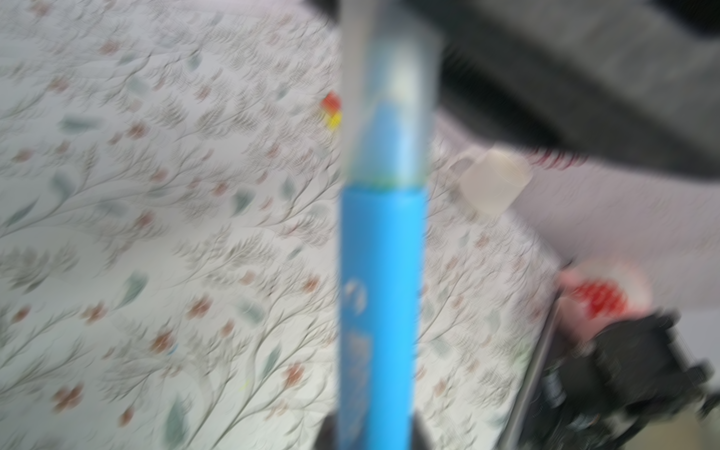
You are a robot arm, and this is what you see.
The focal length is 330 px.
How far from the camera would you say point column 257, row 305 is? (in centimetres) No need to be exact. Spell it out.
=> thirty centimetres
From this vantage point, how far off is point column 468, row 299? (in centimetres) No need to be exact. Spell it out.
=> forty-three centimetres
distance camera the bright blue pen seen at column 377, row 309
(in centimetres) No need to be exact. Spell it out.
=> five centimetres
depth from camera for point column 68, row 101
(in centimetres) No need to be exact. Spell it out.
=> thirty-four centimetres
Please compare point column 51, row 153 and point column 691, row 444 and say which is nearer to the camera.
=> point column 51, row 153
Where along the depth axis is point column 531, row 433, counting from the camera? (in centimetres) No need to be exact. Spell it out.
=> thirty-three centimetres
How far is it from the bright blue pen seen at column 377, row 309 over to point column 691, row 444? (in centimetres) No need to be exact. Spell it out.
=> seventy centimetres
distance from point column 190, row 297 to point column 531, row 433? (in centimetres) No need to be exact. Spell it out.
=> thirty-seven centimetres
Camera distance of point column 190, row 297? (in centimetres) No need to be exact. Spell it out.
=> twenty-eight centimetres
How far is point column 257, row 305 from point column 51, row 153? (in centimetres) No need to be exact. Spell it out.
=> twenty-two centimetres
